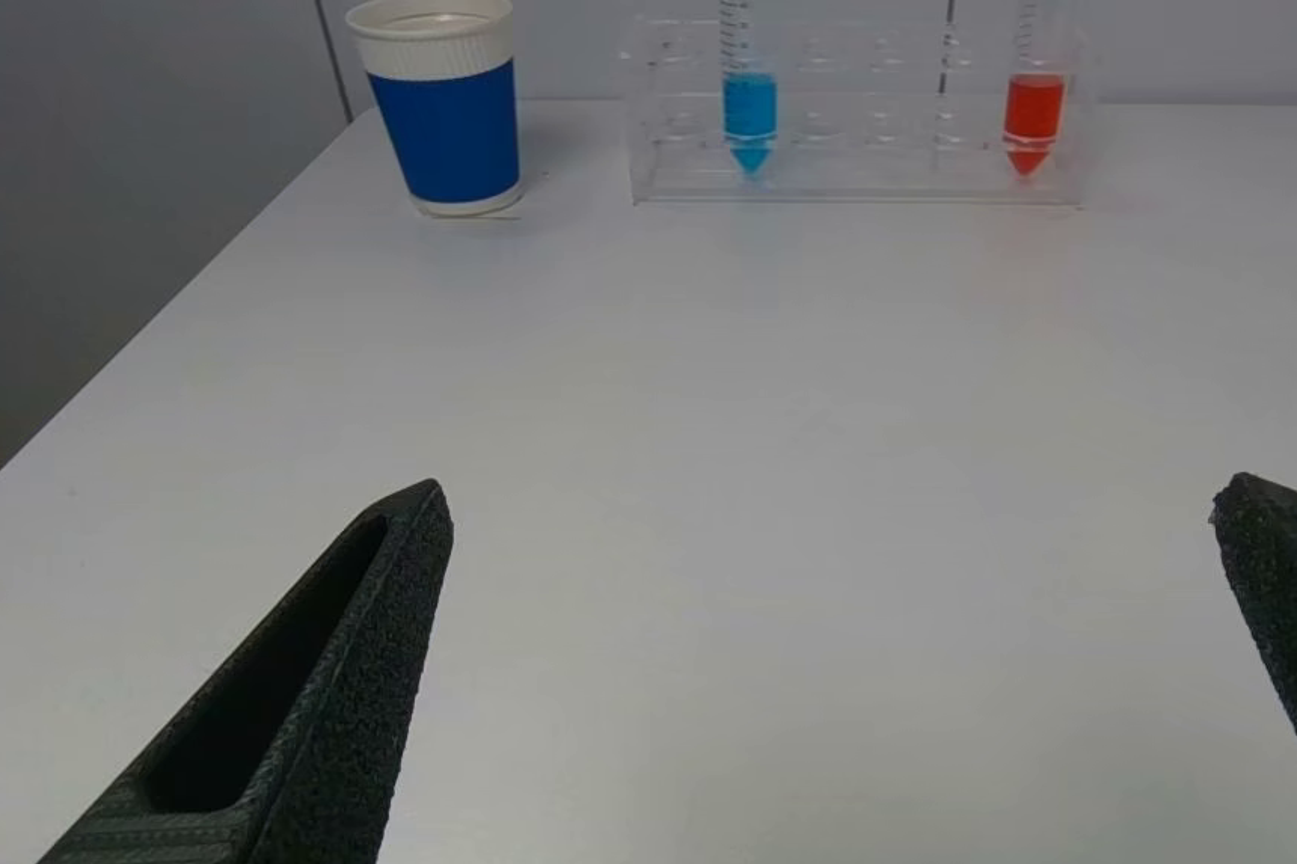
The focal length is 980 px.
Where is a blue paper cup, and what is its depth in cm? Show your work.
Location: (447, 92)
Opposite edges: (380, 110), (515, 103)
Span in pixels = √((515 − 380)² + (110 − 103)²) = 135 px
Actual span ≈ 6.4 cm
Distance from the camera = focal length × actual span / span in pixels = 980 × 6.4 / 135 = 46.5 cm
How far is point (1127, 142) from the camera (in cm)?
58.0
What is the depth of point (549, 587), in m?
0.30
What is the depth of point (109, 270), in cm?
78.6
